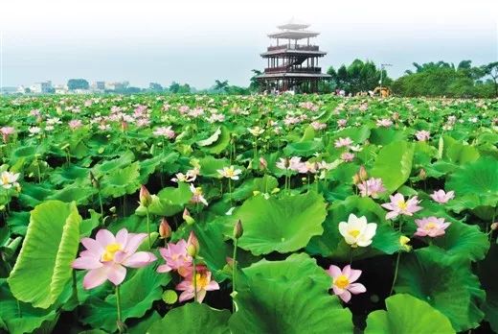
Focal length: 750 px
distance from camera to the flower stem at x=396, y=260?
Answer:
317 cm
